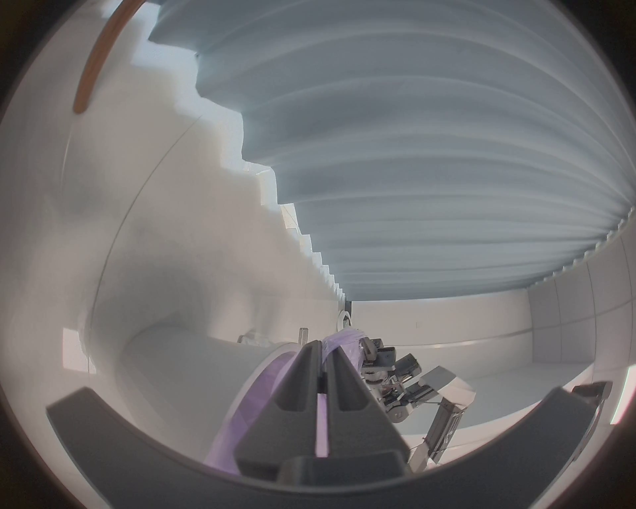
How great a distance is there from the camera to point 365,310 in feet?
6.964

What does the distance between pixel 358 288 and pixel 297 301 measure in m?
0.985

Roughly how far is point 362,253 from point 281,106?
31.76 inches

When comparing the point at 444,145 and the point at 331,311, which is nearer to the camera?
the point at 444,145

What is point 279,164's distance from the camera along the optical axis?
1.663 ft

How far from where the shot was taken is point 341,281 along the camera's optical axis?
148.2cm

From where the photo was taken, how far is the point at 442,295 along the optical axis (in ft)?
5.780

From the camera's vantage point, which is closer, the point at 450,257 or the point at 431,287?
the point at 450,257

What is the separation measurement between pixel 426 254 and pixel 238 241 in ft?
3.111

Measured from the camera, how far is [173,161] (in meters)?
0.238

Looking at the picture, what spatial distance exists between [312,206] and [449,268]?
3.337ft

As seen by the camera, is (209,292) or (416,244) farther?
(416,244)

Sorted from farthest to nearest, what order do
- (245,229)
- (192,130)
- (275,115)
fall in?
(245,229) > (275,115) > (192,130)

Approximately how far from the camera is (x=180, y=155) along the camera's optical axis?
250 millimetres

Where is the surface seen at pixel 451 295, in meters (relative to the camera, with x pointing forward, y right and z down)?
(1.705, 1.607, 0.477)

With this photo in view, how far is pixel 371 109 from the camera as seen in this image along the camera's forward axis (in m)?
0.287

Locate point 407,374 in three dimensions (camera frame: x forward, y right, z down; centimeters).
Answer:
(32.7, 21.2, 28.3)

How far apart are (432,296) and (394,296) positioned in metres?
0.499

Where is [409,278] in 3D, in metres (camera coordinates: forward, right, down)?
(1.231, 0.710, 0.178)

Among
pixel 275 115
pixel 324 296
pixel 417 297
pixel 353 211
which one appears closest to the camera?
pixel 275 115

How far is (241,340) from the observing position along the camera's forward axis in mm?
414

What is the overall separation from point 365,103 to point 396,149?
168 millimetres

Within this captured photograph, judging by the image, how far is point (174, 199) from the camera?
252 millimetres
